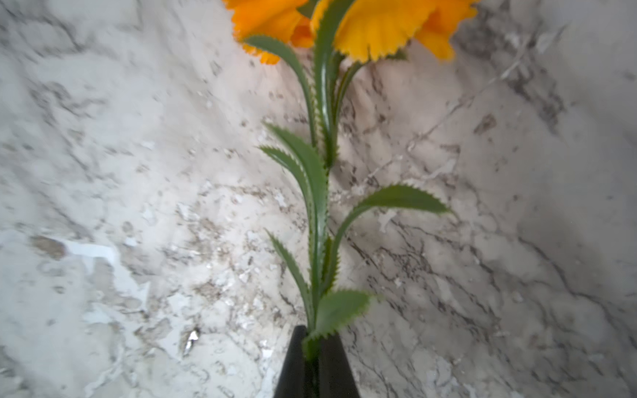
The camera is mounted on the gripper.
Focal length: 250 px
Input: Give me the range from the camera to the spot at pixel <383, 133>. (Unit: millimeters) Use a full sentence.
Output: The range from the camera to the spot at pixel <383, 133> is 112 millimeters.
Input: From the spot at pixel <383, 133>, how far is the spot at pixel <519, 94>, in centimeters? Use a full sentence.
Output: Measured point to point, the spot at pixel <383, 133> and the spot at pixel <519, 94> are 6.1 centimeters apart.
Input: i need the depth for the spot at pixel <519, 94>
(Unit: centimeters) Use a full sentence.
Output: Along the camera's viewing axis, the spot at pixel <519, 94> is 11.2 centimeters out.
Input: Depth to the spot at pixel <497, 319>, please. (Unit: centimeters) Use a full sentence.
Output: The range from the camera to the spot at pixel <497, 319> is 11.8 centimeters.
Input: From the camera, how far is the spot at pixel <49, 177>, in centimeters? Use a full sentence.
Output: The z-distance from the camera to the spot at pixel <49, 177> is 11.1 centimeters.
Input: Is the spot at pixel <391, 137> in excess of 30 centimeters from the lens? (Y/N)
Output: N
